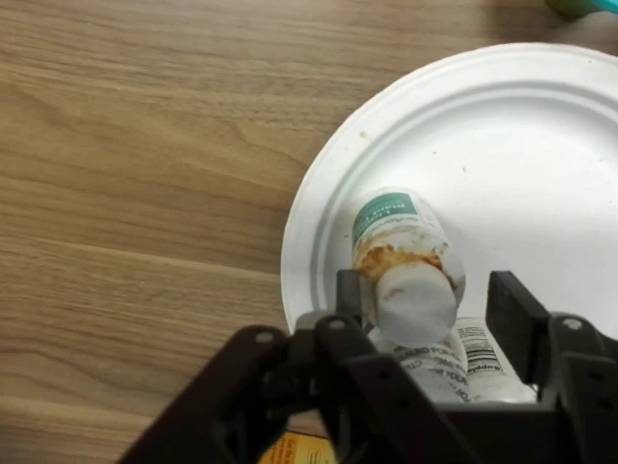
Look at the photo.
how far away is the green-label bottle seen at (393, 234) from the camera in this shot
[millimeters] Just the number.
167

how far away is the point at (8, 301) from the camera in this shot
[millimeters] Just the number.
275

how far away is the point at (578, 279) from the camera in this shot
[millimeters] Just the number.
239

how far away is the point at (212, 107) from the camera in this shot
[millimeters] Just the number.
232

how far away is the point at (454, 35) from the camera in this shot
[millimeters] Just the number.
211

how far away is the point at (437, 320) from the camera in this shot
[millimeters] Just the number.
148

